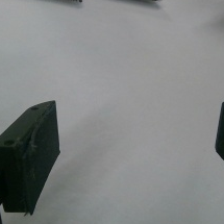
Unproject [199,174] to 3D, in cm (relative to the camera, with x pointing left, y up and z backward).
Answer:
(-6.9, -5.0, -17.8)

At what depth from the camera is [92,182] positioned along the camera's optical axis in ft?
0.48

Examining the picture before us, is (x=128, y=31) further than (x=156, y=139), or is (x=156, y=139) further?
(x=128, y=31)

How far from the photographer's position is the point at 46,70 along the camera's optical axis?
0.18 metres

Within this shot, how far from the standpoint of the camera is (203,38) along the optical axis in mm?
295

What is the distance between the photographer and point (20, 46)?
18.2 centimetres

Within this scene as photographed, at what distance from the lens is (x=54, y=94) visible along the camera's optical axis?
0.558 ft

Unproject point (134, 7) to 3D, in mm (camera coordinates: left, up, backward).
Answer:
(-28, 127, -275)

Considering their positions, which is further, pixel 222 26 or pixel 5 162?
pixel 222 26

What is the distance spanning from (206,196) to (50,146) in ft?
0.44

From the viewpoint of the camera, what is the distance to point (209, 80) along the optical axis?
0.25 meters

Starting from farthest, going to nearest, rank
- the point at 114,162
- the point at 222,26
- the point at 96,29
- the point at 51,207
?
the point at 222,26, the point at 96,29, the point at 114,162, the point at 51,207

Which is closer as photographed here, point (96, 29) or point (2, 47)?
point (2, 47)

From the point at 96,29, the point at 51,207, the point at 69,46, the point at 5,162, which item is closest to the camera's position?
the point at 5,162

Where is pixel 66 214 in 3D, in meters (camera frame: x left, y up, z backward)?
(0.027, -0.059, -0.131)

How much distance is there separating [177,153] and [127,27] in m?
0.15

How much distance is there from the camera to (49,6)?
0.22 m

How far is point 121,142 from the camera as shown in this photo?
169mm

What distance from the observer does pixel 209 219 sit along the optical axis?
6.31 inches

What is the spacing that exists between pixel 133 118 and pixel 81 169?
62 millimetres

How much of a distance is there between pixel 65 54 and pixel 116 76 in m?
0.05

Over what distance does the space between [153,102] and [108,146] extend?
64 millimetres

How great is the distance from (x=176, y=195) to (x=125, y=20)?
0.19 meters
